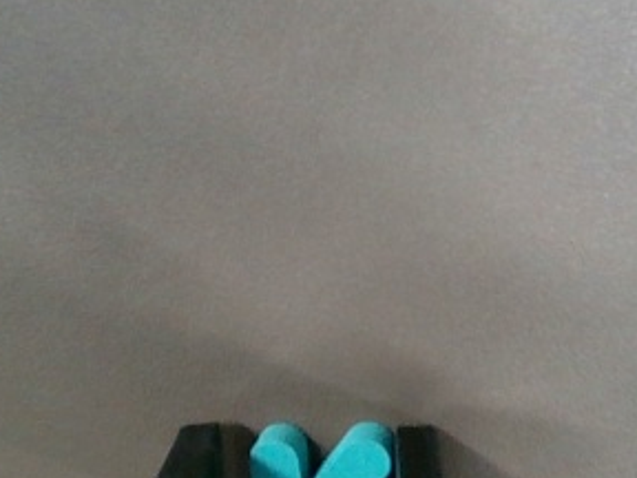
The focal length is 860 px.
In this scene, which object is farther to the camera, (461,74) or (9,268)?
(9,268)

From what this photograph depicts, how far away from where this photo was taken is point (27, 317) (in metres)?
0.166

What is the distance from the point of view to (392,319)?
15.4cm

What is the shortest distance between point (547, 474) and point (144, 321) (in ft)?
0.257

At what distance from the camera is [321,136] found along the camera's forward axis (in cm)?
14.9

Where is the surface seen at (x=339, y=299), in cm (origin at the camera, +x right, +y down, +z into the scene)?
(0.4, 1.1, 15.5)

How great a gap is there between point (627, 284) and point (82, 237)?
98 millimetres

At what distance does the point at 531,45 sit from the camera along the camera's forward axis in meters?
0.139

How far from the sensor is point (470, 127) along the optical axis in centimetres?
14.4

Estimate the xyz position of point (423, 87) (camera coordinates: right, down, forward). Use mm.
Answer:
(18, -26, 144)

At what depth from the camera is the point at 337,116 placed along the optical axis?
148 millimetres

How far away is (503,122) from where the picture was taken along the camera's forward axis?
5.64 inches

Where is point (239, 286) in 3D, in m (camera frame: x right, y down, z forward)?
(-0.014, 0.008, 0.158)

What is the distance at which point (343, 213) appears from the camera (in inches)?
5.96

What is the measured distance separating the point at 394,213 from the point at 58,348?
6.9cm

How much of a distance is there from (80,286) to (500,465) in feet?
0.274

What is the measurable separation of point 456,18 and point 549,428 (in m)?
0.074

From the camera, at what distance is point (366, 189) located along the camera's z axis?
0.150 metres

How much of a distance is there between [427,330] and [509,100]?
0.141 feet
